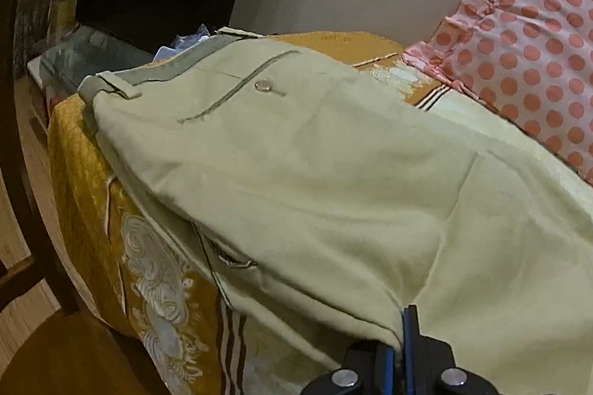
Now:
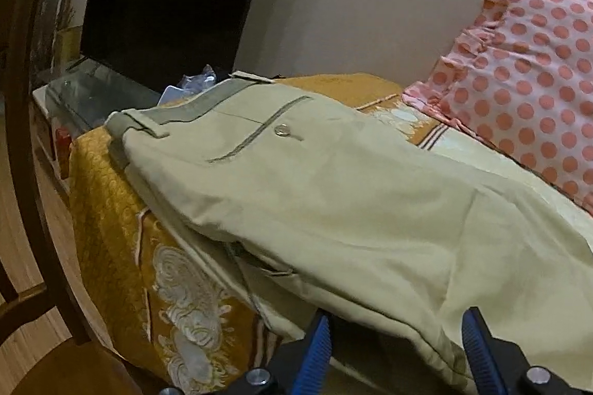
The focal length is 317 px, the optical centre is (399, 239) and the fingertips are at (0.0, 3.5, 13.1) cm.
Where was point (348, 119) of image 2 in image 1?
[340, 74]
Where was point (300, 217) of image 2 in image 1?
[272, 181]
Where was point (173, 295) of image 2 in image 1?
[141, 267]
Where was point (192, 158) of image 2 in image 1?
[162, 119]
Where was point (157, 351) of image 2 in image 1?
[132, 324]
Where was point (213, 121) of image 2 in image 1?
[191, 78]
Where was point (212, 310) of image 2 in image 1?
[177, 284]
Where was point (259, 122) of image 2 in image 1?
[239, 78]
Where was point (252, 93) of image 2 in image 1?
[236, 48]
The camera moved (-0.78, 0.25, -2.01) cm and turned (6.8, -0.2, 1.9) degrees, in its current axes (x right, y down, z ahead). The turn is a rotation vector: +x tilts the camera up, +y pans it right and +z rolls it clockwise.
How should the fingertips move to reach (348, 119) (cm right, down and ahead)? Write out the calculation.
In image 1: (340, 74)
Lens distortion: too large to triangulate
Depth by eye ≈ 25.4 cm
Right of the camera ≈ -4.3 cm
Down from the camera ≈ -10.2 cm
From the fingertips = (right, down, depth) − fingertips = (-4.3, -10.2, 25.4) − (0.0, 3.5, 13.1) = (-4.3, -13.7, 12.3) cm
Would the fingertips close on that exact spot? no
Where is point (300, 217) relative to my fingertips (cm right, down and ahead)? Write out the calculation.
In image 1: (272, 181)
Lens distortion: too large to triangulate
Depth by eye ≈ 16.4 cm
Right of the camera ≈ -5.3 cm
Down from the camera ≈ -1.2 cm
From the fingertips = (right, down, depth) − fingertips = (-5.3, -1.2, 16.4) − (0.0, 3.5, 13.1) = (-5.3, -4.7, 3.3) cm
Would the fingertips close on that exact spot? no
